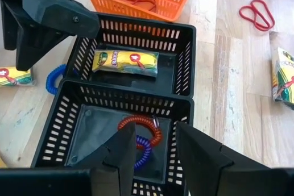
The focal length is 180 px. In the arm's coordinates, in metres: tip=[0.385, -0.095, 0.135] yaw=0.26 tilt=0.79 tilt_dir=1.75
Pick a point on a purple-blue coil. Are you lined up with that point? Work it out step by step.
Purple-blue coil: at (143, 150)
Spot straight below the gripper: (138, 156)
Error right in the image ≈ 0.006 m
Error up in the image ≈ 0.006 m
Image right, in the arm's axes = (cos(yaw), sin(yaw)) = (cos(0.26), sin(0.26)) = (0.966, 0.257)
Image up, in the arm's axes = (-sin(yaw), cos(yaw)) = (-0.257, 0.966)
Move = error right × image right + error up × image up = 0.006 × (0.966, 0.257) + 0.006 × (-0.257, 0.966) = (0.004, 0.007) m
Goal = tip + move = (0.385, -0.095) + (0.004, 0.007) = (0.389, -0.088) m
Distance to move = √(0.004² + 0.007²) = 0.008 m
Lined up (within 0.02 m)? 0.008 < 0.02, so yes
